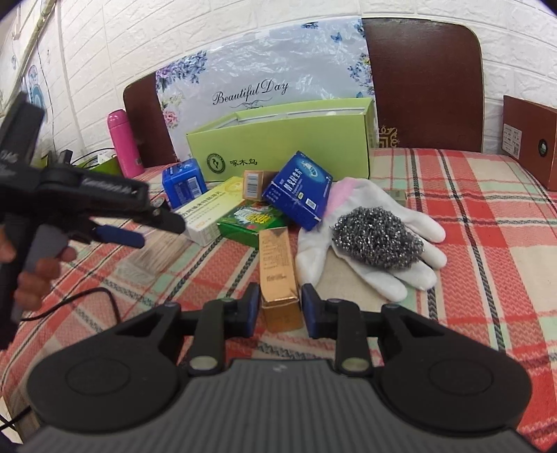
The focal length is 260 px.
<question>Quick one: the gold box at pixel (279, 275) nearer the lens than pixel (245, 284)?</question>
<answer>yes</answer>
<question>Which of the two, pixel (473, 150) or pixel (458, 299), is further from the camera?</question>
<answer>pixel (473, 150)</answer>
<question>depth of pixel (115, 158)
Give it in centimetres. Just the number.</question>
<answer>60.9</answer>
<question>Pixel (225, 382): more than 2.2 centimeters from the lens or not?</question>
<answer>yes</answer>
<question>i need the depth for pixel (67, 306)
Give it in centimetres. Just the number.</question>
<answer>20.6</answer>
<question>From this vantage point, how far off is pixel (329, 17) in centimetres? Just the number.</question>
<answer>35.1</answer>
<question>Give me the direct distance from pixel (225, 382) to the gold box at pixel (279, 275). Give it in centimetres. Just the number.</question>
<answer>9.1</answer>
